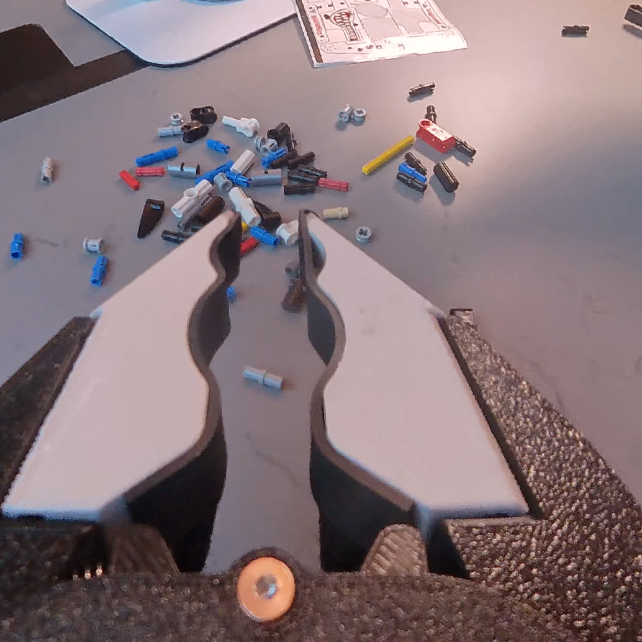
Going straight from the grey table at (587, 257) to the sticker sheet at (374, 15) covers 237 mm.
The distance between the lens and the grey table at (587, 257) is 237 mm.
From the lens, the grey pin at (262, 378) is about 195 mm away.
